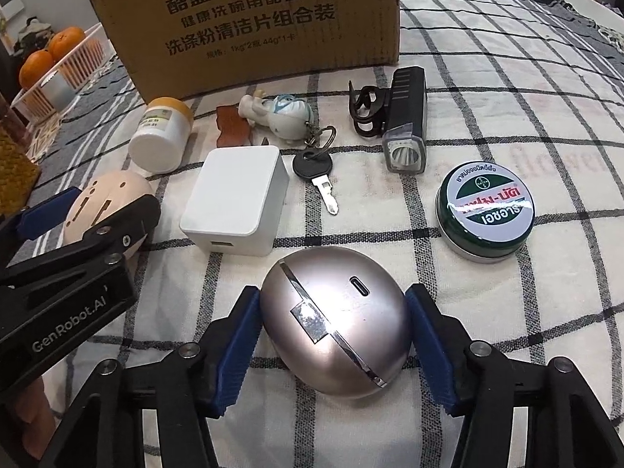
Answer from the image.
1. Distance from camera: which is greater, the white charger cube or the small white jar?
The small white jar.
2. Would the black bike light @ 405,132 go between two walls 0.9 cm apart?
No.
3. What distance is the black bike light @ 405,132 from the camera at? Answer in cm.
13.7 cm.
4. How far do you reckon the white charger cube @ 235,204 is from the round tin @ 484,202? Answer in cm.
11.3 cm.
